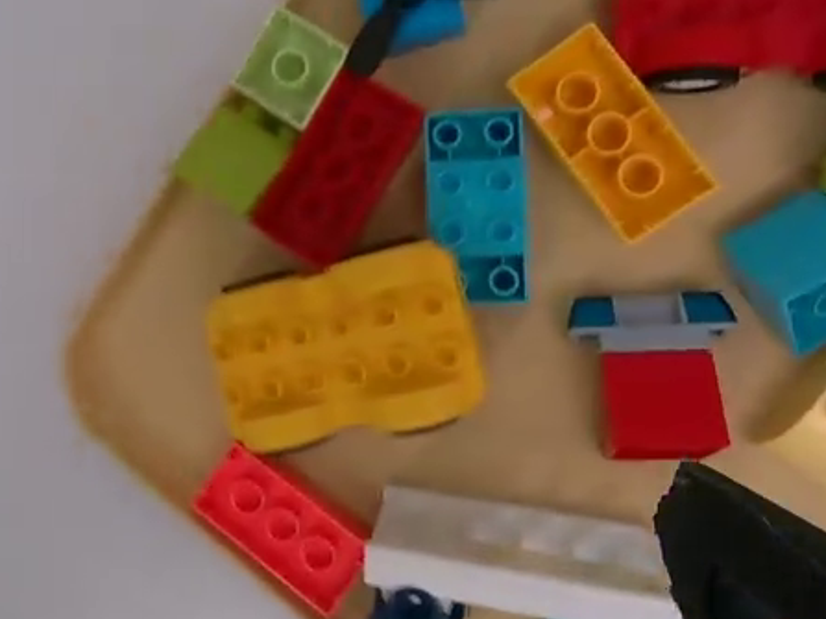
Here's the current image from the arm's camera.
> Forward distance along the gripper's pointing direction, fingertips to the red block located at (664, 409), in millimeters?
~102 millimeters
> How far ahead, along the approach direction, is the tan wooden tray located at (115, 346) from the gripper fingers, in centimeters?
~17.5 centimeters
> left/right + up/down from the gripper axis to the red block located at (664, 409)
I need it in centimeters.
Right: 10.8 centimeters, then down: 6.8 centimeters
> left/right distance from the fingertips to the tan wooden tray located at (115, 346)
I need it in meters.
Left: 0.078 meters
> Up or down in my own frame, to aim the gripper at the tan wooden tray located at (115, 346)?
Down
